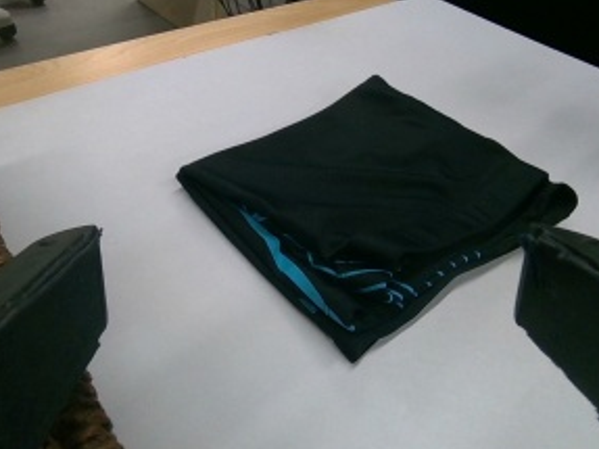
- the spot at (449, 291) camera distance (centimeters): 27
- the spot at (418, 197)-the spot at (397, 337) closer to camera: spot at (397, 337)
- the spot at (251, 353) observed depth (centimeters): 22
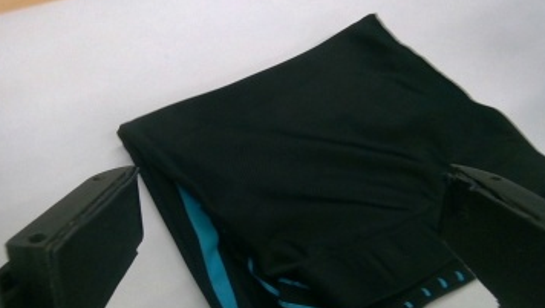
- the spot at (308, 106) camera distance (centimeters): 20
- the spot at (55, 57)-the spot at (227, 307) closer to camera: spot at (227, 307)
- the spot at (340, 264) observed depth (centimeters): 14
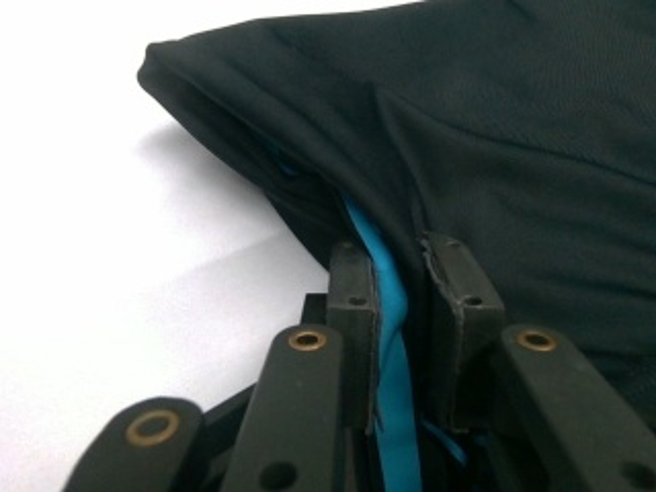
- the spot at (111, 121) camera distance (centimeters): 12
- the spot at (195, 85)-the spot at (89, 29) closer to camera: spot at (195, 85)
- the spot at (361, 185) observed depth (centimeters): 9
